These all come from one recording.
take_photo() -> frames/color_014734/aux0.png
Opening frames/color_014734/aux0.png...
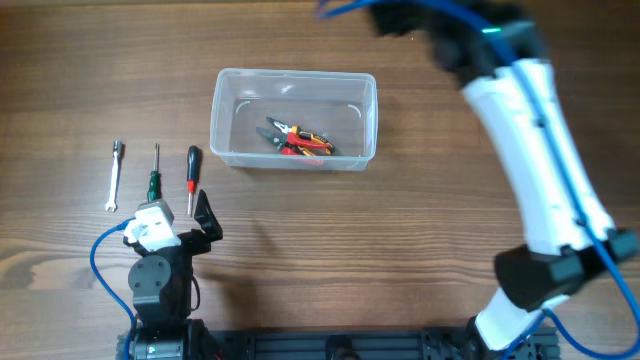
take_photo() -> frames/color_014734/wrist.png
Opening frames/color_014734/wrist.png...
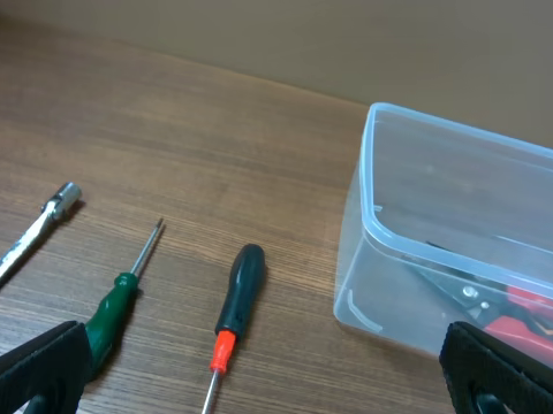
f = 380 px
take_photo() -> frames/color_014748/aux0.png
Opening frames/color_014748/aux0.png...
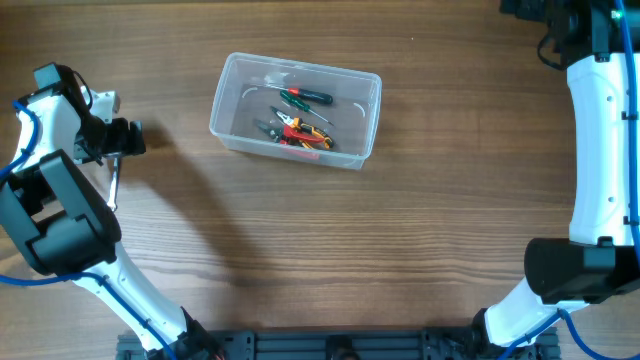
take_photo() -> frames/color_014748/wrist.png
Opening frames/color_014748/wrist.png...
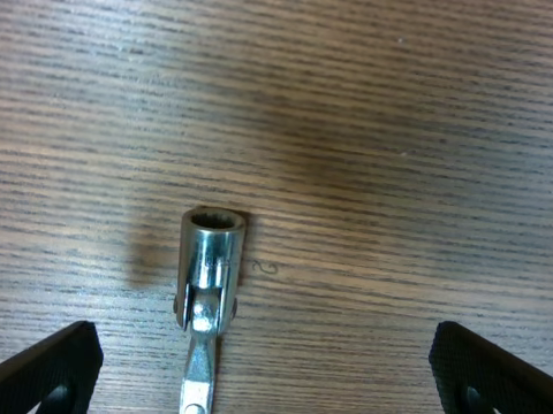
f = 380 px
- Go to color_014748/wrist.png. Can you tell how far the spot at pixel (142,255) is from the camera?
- It's 109 millimetres away.
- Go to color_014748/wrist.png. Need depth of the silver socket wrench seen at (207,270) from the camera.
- It's roughly 95 millimetres from the lens.
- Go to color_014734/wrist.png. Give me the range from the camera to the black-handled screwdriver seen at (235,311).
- That's 239 millimetres.
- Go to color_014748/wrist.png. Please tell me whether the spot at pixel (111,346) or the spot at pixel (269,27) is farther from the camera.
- It would be the spot at pixel (111,346).
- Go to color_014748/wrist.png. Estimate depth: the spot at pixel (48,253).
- The spot at pixel (48,253) sits about 108 millimetres away.
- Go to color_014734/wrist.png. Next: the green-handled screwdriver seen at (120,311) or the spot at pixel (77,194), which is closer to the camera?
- The green-handled screwdriver seen at (120,311) is closer.
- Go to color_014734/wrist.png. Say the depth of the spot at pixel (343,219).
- Its depth is about 355 millimetres.
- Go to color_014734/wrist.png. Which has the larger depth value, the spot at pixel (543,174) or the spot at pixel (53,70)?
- Probably the spot at pixel (53,70).
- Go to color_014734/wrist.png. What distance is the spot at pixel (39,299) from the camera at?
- It's about 233 millimetres away.
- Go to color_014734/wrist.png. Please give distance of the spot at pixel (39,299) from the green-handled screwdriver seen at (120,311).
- The distance is about 54 millimetres.
